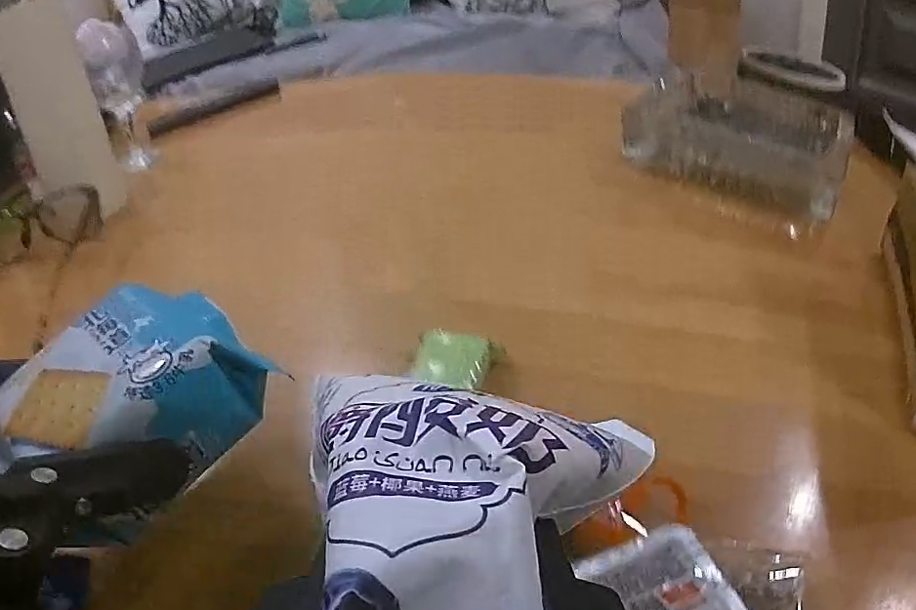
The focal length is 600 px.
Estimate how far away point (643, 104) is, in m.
0.35
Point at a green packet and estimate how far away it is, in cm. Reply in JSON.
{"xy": [459, 357], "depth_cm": 23.3}
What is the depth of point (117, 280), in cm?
33.7
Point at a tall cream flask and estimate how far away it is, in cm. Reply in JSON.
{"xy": [54, 89], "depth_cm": 33.4}
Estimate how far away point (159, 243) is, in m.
0.36
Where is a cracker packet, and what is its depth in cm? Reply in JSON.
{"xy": [122, 382], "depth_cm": 14.8}
